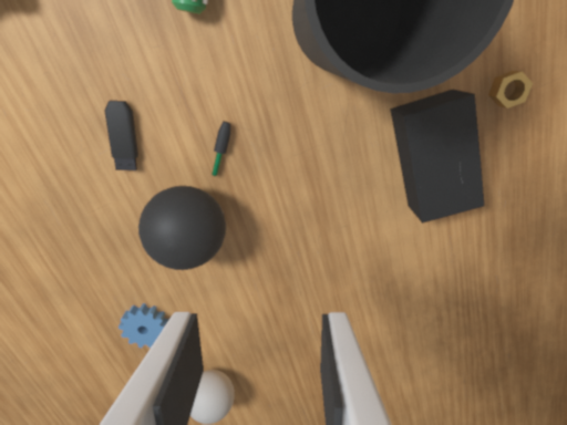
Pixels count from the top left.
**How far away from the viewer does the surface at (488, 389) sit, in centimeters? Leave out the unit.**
34.7

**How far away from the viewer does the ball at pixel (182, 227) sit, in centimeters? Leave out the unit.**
21.2

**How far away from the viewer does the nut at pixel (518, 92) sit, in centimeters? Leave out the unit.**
22.7

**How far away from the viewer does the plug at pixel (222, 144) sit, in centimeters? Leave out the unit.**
23.6

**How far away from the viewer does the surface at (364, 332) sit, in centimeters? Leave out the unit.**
31.6

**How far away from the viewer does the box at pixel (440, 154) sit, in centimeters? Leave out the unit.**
21.8

